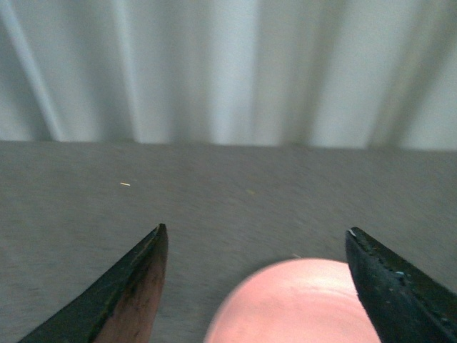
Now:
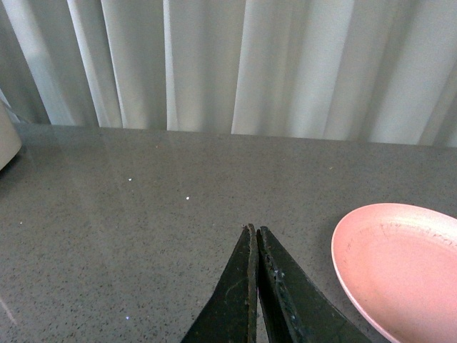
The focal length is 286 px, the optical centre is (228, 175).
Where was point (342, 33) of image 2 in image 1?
[254, 10]
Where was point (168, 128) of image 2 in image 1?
[58, 138]
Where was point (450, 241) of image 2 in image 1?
hidden
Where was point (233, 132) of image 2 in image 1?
[138, 141]
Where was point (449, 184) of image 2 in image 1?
[394, 209]
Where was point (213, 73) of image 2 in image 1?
[97, 67]
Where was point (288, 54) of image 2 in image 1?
[191, 39]
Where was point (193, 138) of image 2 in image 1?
[87, 152]
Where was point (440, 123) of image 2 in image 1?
[390, 123]
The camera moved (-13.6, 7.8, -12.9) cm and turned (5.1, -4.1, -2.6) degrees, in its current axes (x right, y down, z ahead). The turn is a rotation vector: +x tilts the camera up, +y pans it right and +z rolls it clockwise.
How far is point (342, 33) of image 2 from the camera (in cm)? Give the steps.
Same point in image 1: (254, 10)
Lens distortion: small
Without the rotation = (254, 10) rotated by (-5.1, 4.1, 2.6) degrees = (280, 43)
Parallax in x = 280 - 342 = -62 px
Pixels from centre = 280 - 228 = 52 px
Depth = (focal length * move right - pixels from centre * move ahead) / parallax = (286 * (-13.6) - 52 * (-12.9)) / (-62) = (-3889.6 - (-670.8)) / (-62) = -3218.8 / (-62) = 51.9 cm
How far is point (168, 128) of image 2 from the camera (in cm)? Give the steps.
Same point in image 1: (58, 138)
Lens distortion: small
Without the rotation = (58, 138) rotated by (-5.1, 4.1, 2.6) degrees = (87, 158)
Parallax in x = 87 - 168 = -81 px
Pixels from centre = 87 - 228 = -141 px
Depth = (focal length * move right - pixels from centre * move ahead) / parallax = (286 * (-13.6) - (-141) * (-12.9)) / (-81) = (-3889.6 - 1818.9) / (-81) = -5708.5 / (-81) = 70.5 cm
